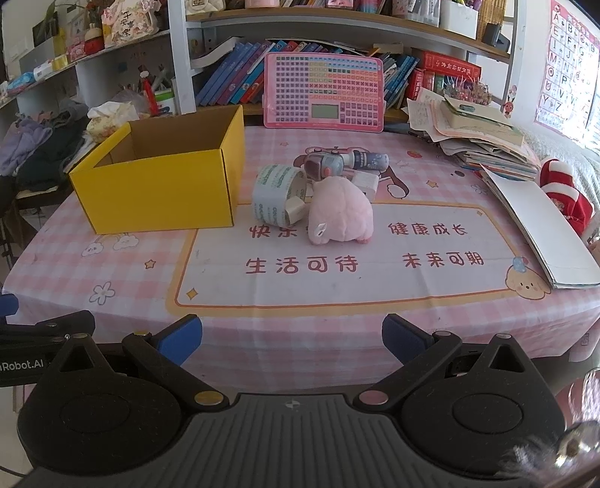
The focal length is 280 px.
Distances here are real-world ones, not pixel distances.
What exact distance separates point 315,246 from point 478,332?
0.766 feet

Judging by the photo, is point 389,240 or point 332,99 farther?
point 332,99

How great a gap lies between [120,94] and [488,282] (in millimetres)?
998

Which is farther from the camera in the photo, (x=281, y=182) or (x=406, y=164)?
(x=406, y=164)

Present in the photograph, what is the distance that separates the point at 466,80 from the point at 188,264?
0.904 meters

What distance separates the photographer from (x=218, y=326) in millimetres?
273

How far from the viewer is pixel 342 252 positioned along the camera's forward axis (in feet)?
1.146

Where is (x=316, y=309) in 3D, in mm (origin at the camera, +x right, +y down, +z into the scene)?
(29, 61, 289)

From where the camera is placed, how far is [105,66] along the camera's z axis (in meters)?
0.697

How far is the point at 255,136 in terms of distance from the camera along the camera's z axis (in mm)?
635

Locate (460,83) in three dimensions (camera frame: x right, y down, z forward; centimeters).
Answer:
(51.1, -49.9, 61.2)

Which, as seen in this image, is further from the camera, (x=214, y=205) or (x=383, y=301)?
(x=214, y=205)

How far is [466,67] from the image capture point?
0.600 meters

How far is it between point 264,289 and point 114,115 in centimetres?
58.4

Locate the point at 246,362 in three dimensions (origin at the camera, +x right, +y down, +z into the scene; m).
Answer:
(-0.047, 0.123, 0.291)

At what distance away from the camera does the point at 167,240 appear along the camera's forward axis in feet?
1.199

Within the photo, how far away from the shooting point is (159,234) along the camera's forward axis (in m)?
0.376

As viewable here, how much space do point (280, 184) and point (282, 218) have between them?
4.2 centimetres

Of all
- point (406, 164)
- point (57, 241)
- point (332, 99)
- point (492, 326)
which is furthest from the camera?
point (332, 99)

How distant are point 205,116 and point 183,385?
502mm

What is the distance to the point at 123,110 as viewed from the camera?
21.26 inches

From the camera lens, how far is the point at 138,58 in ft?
2.487

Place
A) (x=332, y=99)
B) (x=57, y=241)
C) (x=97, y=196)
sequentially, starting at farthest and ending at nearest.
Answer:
1. (x=332, y=99)
2. (x=57, y=241)
3. (x=97, y=196)
